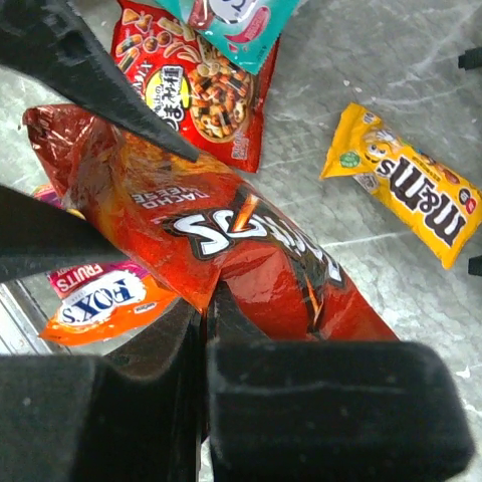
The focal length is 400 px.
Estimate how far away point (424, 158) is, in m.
0.283
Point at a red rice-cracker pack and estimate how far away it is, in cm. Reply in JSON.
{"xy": [209, 99], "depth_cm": 29.8}
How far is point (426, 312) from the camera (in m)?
0.326
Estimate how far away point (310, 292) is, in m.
0.159
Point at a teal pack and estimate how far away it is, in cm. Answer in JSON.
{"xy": [244, 29], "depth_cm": 28.7}
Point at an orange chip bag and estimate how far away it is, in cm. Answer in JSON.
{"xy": [186, 218], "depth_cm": 14.9}
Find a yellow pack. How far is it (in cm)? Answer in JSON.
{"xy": [434, 200], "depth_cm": 27.9}
